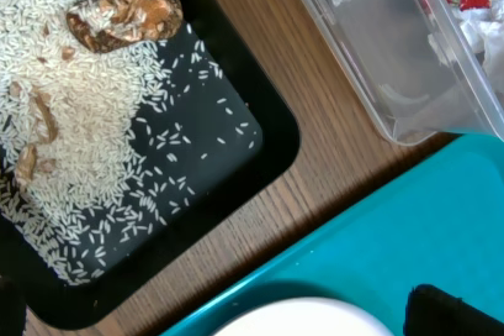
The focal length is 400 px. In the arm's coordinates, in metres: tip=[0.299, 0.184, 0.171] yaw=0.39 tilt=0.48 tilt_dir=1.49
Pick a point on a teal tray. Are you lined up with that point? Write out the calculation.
Teal tray: at (452, 230)
Spot straight below the gripper: (155, 200)
Gap right in the image ≈ 0.235 m
Gap up in the image ≈ -0.030 m
Image right, in the arm's axes = (cos(yaw), sin(yaw)) = (cos(0.39), sin(0.39)) = (0.925, 0.380)
Image up, in the arm's axes = (-sin(yaw), cos(yaw)) = (-0.380, 0.925)
Move = gap right × image right + gap up × image up = 0.235 × (0.925, 0.380) + (-0.030) × (-0.380, 0.925) = (0.229, 0.062) m
Goal = tip + move = (0.299, 0.184) + (0.229, 0.062) = (0.528, 0.246) m
Distance to move = √(0.229² + 0.062²) = 0.237 m
Lined up (within 0.02 m)? 0.237 ≥ 0.02, so no
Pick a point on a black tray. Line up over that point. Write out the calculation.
Black tray: at (72, 306)
Spot straight below the gripper: (155, 200)
Gap right in the image ≈ -0.051 m
Gap up in the image ≈ -0.061 m
Image right, in the arm's axes = (cos(yaw), sin(yaw)) = (cos(0.39), sin(0.39)) = (0.925, 0.380)
Image up, in the arm's axes = (-sin(yaw), cos(yaw)) = (-0.380, 0.925)
Move = gap right × image right + gap up × image up = -0.051 × (0.925, 0.380) + (-0.061) × (-0.380, 0.925) = (-0.024, -0.076) m
Goal = tip + move = (0.299, 0.184) + (-0.024, -0.076) = (0.275, 0.108) m
Distance to move = √((-0.024)² + (-0.076)²) = 0.080 m
Lined up before moving (within 0.02 m)? 0.080 ≥ 0.02, so no
